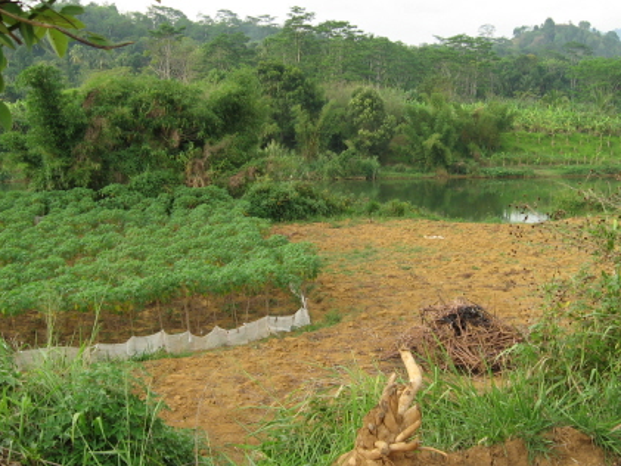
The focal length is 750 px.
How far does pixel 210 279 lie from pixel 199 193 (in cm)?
745

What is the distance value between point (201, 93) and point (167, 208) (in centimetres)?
405

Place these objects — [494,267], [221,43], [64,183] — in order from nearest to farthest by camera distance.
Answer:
[494,267]
[64,183]
[221,43]

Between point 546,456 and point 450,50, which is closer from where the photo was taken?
point 546,456

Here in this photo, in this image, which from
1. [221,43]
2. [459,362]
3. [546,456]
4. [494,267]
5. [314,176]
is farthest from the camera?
[221,43]

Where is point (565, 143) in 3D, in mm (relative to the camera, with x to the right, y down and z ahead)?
(12957, -4518, 38382)

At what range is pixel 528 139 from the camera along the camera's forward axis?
38.7 metres

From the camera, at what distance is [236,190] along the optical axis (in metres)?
15.9

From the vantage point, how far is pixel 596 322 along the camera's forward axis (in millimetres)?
4155

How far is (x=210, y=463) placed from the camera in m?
3.63

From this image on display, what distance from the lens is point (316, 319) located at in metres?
7.95

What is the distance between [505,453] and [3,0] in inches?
105

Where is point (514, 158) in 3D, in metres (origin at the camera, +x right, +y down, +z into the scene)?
(9.57, -3.49, 35.52)

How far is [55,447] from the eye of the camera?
339cm

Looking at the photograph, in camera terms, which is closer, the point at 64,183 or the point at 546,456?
the point at 546,456

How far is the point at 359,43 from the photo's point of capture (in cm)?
4819

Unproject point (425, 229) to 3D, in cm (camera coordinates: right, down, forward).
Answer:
(212, -6, 1383)

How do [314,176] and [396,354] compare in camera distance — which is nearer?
[396,354]

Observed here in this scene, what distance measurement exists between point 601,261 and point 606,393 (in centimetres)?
99

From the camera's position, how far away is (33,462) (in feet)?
11.0

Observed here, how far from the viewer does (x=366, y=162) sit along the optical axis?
101 feet

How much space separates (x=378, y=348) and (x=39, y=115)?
11.3 metres

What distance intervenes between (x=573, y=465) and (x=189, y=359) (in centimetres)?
376
